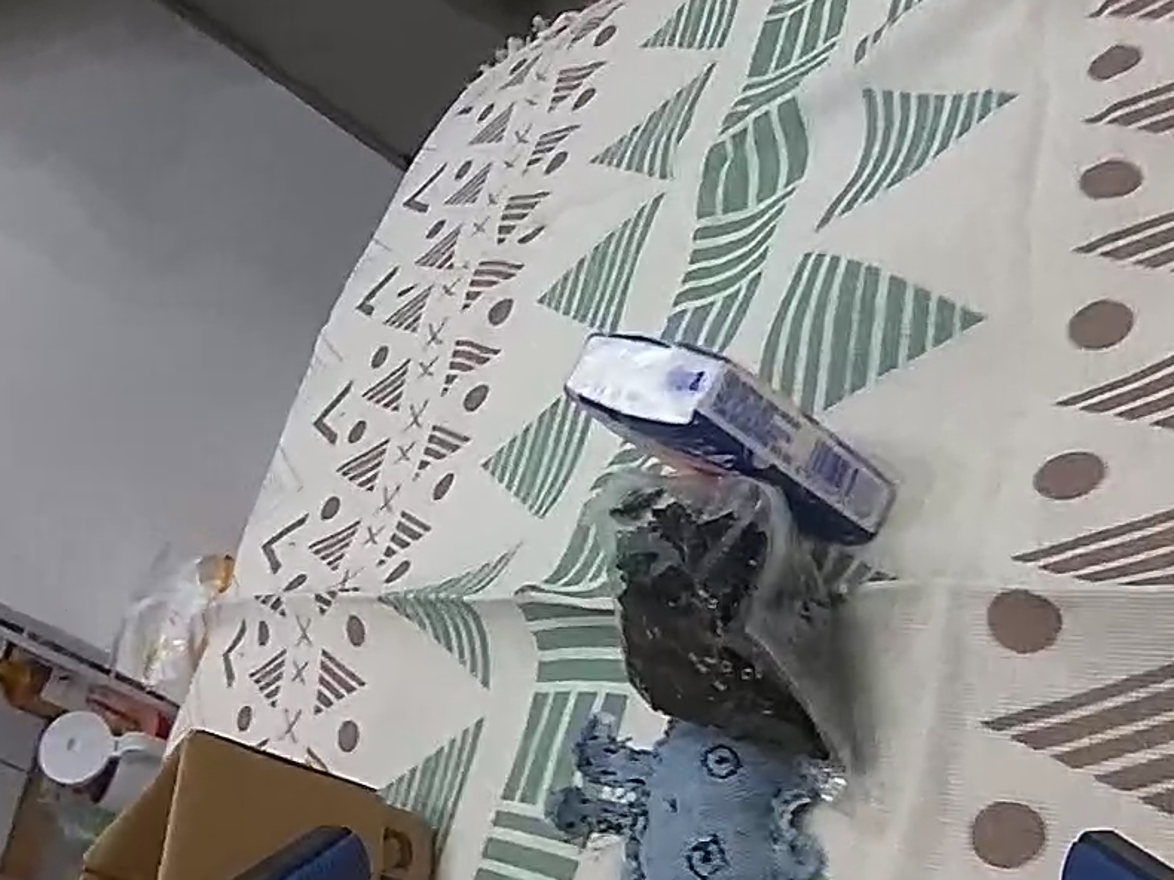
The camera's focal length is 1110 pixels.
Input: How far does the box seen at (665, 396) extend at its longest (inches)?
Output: about 3.3 inches
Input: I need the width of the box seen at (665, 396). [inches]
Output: about 0.8 inches
